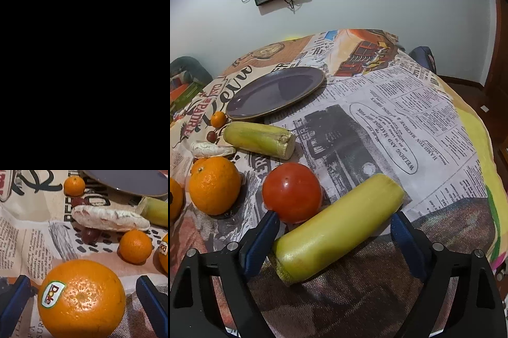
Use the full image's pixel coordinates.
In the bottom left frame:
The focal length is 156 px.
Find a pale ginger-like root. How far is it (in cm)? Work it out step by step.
Position in the image: (109, 218)
Edges: (109, 231), (111, 209)
Apparent size = sqrt((111 - 109)^2 + (231 - 209)^2) = 22 px
True size: about 2.4 cm
Distance from the camera = focal length * true size / apparent size = 156 * 2.4 / 22 = 17.0 cm
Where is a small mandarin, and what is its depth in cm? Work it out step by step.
Position in the image: (135, 246)
Edges: (127, 262), (143, 231)
Apparent size = sqrt((143 - 127)^2 + (262 - 231)^2) = 35 px
True size: about 3.8 cm
Distance from the camera = focal length * true size / apparent size = 156 * 3.8 / 35 = 16.9 cm
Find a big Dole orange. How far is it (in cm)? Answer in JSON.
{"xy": [81, 301], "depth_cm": 8.9}
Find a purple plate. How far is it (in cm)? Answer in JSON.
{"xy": [123, 173], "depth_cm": 29.9}
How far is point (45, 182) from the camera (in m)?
0.258
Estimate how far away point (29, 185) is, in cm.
25.1
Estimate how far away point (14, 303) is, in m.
0.078
